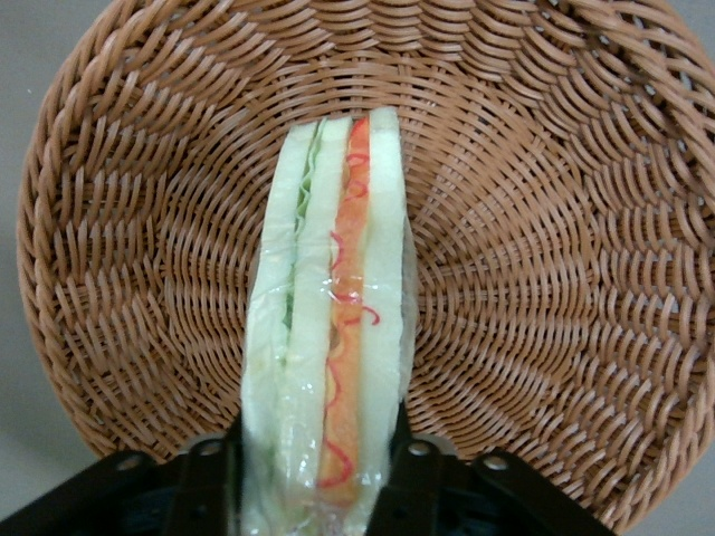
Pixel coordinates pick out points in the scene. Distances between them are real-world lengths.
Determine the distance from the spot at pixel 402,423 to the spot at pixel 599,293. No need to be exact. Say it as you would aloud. thirteen centimetres
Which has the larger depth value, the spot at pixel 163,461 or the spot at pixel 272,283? the spot at pixel 163,461
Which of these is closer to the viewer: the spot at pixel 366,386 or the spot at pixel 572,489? the spot at pixel 366,386
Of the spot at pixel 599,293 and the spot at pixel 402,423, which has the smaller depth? the spot at pixel 402,423
